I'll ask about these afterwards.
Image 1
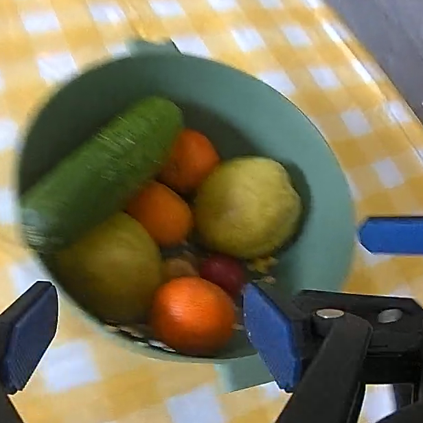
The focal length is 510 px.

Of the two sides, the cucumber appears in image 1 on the left.
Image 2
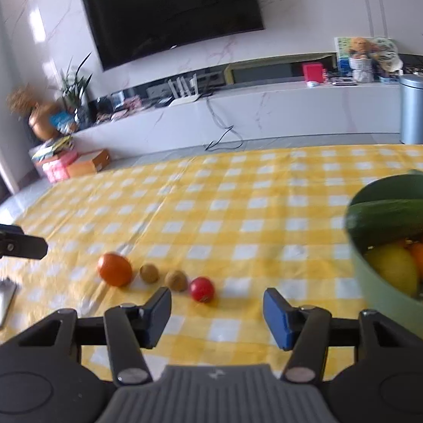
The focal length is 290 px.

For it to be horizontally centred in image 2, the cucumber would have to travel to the left.
